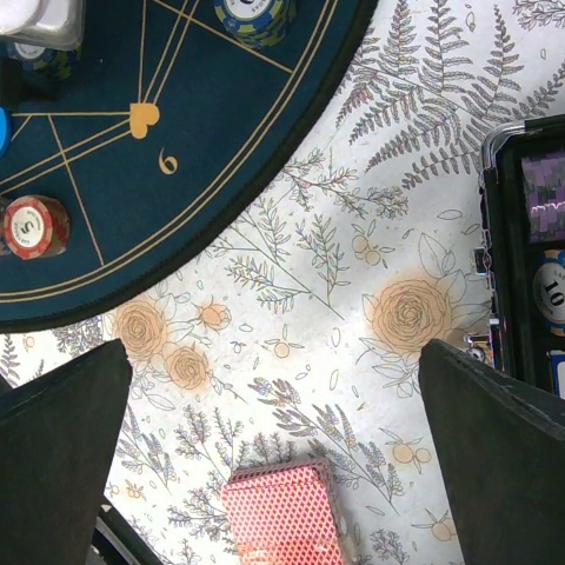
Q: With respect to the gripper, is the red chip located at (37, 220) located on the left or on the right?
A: left
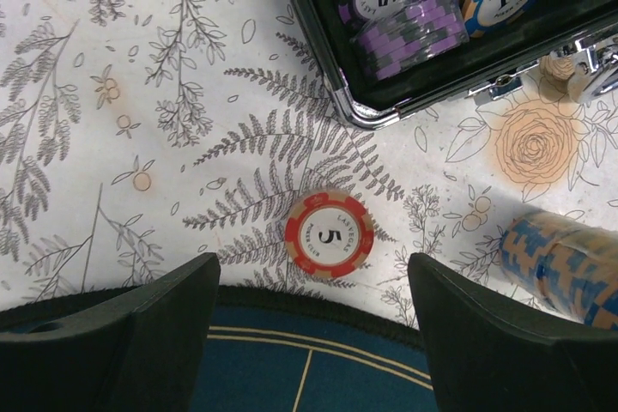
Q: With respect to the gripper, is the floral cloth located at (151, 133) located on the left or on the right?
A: left
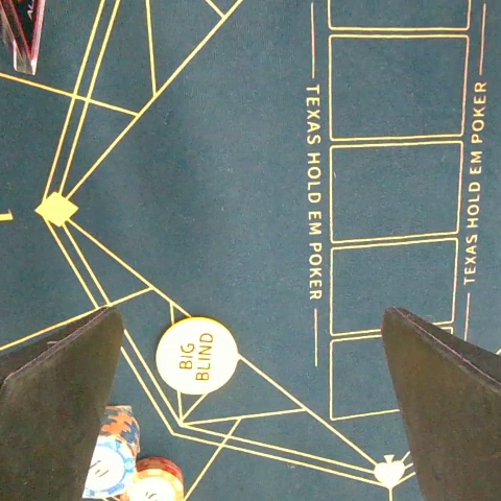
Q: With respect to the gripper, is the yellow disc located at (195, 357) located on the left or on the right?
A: left
